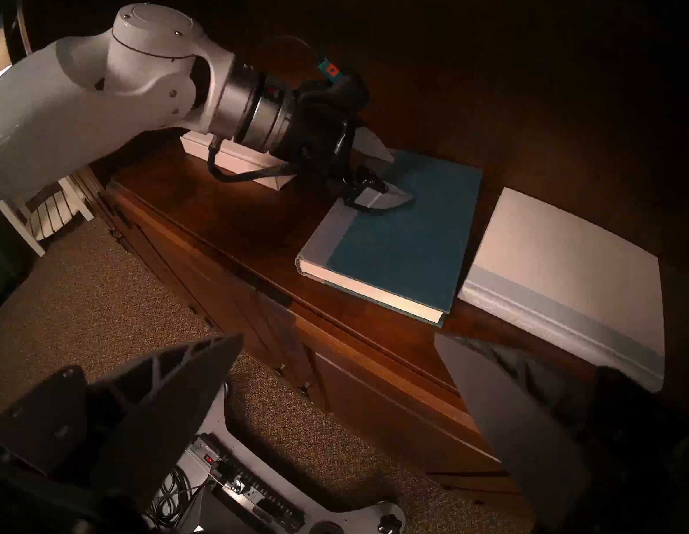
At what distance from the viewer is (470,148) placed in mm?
368

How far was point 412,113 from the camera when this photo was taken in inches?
14.88

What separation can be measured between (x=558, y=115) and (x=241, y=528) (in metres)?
1.021

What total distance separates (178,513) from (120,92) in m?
1.002

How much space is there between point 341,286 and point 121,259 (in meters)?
1.572

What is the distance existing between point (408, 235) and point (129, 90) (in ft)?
0.940

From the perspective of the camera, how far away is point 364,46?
0.343 meters

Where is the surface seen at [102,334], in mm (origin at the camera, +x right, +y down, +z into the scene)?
(-1076, 305, 1102)

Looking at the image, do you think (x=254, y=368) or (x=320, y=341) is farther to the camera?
(x=254, y=368)

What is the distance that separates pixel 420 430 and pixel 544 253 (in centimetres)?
25.9

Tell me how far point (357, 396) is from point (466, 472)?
0.740 ft

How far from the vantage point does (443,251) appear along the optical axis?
0.293m

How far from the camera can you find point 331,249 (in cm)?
30.0

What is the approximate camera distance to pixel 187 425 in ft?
0.252

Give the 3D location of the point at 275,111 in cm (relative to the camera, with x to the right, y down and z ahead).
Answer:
(-6.2, -14.0, 24.2)

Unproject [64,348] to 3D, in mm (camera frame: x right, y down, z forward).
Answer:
(-1278, 381, 1053)

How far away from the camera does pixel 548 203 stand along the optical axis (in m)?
0.355

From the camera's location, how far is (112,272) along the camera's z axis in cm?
129.9

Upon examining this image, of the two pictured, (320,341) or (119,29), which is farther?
(320,341)

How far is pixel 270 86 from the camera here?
0.774 feet

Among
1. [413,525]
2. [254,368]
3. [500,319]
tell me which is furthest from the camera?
[254,368]

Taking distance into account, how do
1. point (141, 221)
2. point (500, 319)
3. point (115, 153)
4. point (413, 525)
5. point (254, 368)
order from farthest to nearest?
point (254, 368)
point (413, 525)
point (115, 153)
point (141, 221)
point (500, 319)

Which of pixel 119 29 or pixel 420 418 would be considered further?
pixel 420 418
